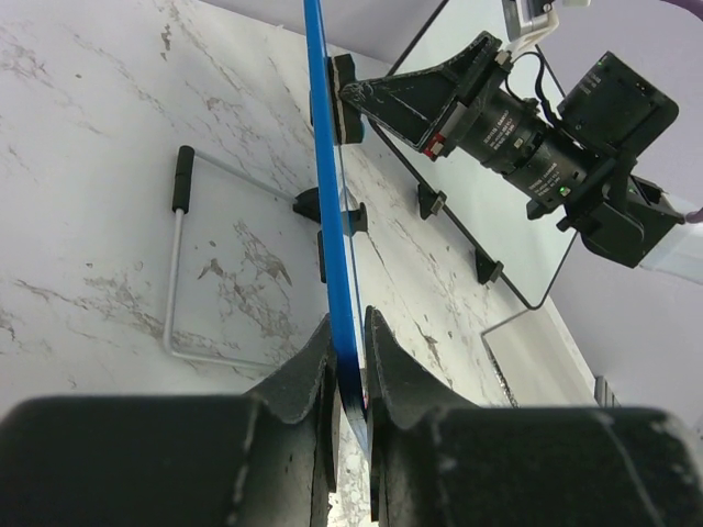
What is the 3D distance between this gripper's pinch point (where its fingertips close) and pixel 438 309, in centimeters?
35.4

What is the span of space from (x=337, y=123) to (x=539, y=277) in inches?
17.52

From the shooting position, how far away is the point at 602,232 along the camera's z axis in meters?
0.358

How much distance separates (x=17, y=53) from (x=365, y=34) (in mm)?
467

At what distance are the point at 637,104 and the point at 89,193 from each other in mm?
372

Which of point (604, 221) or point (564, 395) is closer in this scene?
point (604, 221)

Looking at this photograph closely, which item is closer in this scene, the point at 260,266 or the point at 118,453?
the point at 118,453

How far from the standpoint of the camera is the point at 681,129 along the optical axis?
0.728 metres

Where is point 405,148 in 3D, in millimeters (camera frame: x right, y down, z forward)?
(57, -137, 506)

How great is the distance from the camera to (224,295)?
0.279 metres

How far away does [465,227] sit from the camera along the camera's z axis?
1.868 feet

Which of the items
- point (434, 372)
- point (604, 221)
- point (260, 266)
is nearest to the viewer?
point (260, 266)

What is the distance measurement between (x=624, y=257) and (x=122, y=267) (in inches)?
15.21

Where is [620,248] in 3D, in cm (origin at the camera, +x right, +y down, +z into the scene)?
(22.4, -1.4, 36.5)

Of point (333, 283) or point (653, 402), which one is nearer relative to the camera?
point (333, 283)

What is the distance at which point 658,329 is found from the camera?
83.5 cm

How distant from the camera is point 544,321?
75.7 cm

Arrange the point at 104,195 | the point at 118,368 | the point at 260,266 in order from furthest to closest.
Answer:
the point at 260,266, the point at 104,195, the point at 118,368

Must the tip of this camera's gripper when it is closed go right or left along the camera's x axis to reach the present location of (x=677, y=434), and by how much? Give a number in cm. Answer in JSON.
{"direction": "right", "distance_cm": 2.6}

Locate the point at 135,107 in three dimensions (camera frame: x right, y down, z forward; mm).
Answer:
(-151, -108, 290)

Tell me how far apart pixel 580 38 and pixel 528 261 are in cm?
44.1

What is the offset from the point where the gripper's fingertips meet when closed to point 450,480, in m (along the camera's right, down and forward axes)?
(0.010, 0.000, -0.112)

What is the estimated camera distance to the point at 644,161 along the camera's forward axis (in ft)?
2.515

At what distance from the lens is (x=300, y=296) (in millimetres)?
331

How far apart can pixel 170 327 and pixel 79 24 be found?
0.215 meters

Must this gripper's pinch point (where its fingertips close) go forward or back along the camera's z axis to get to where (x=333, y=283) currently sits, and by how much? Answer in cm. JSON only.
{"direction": "back", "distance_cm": 2.9}

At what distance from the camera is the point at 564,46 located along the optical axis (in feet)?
2.556
